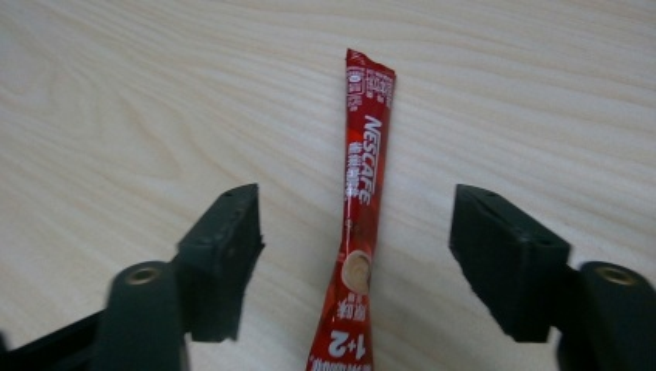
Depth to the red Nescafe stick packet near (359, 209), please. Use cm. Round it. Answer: 12
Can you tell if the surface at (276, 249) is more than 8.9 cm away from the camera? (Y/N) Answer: Y.
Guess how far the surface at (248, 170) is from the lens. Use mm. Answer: 156
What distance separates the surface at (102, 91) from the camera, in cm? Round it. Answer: 19
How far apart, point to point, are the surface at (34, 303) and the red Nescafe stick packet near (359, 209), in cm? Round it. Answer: 14
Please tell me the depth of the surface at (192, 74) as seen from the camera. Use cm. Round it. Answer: 19
